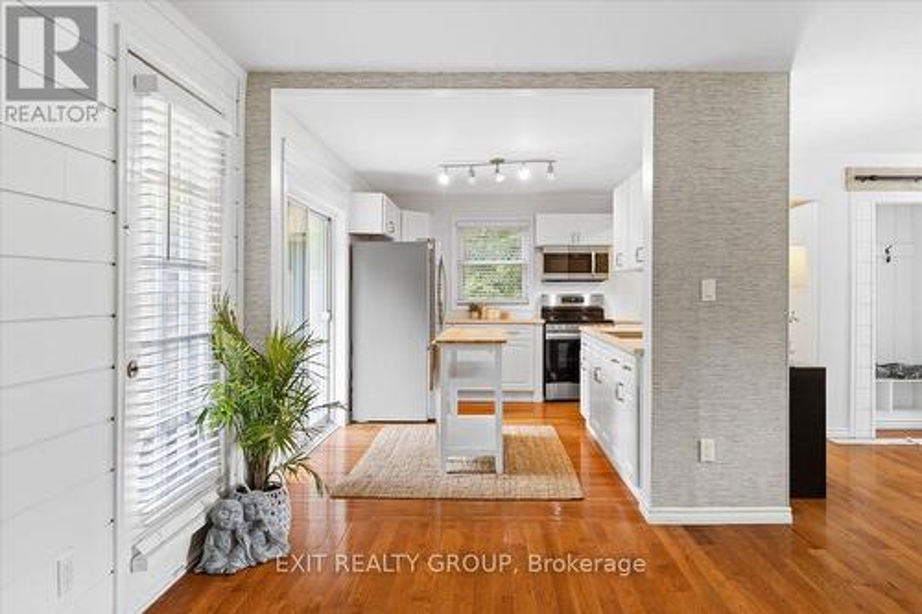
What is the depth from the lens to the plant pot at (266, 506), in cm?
313.1
